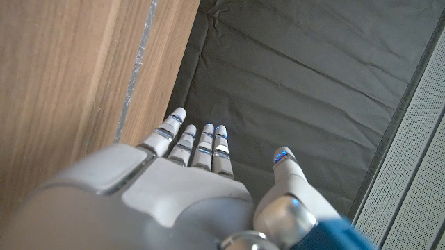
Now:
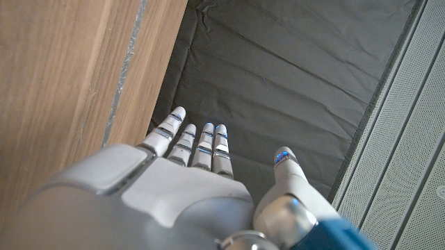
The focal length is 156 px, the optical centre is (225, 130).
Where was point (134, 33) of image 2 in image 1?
[143, 42]
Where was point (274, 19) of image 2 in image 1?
[290, 20]
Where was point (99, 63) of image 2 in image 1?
[104, 77]
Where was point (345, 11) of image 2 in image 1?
[369, 9]
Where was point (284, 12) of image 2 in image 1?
[301, 13]
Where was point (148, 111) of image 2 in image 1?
[158, 120]
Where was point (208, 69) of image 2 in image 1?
[220, 75]
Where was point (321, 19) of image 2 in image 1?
[341, 18]
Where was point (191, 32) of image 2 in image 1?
[202, 37]
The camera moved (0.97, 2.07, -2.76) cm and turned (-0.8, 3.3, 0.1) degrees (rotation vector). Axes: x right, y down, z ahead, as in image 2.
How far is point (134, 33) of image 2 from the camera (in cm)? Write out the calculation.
In image 1: (143, 42)
Lens distortion: small, but non-square pixels can throw off triangulation
Depth by eye ~ 26.9 cm
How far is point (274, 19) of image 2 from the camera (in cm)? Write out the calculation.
In image 1: (290, 20)
Lens distortion: small, but non-square pixels can throw off triangulation
Depth by eye ~ 55.1 cm
